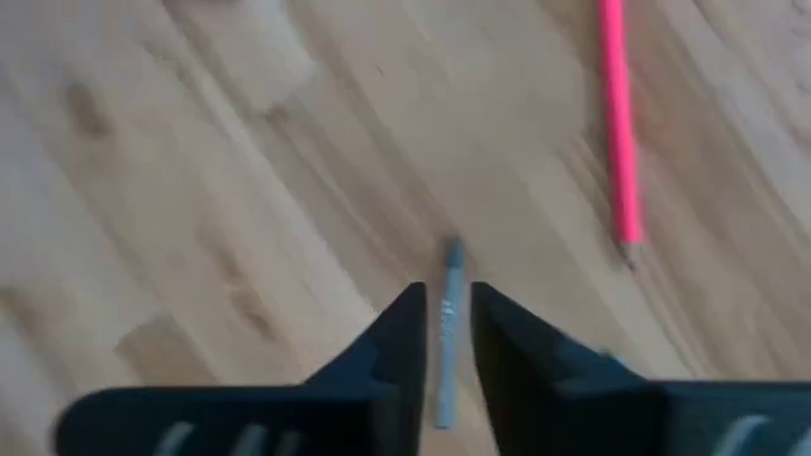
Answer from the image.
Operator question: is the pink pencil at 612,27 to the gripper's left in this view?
No.
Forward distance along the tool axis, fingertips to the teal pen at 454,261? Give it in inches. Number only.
2.5
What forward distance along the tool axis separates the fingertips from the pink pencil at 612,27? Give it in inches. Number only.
3.0
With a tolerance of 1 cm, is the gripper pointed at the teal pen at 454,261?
No.
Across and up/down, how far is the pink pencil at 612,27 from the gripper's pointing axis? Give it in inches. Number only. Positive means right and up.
[2.5, 2.9]
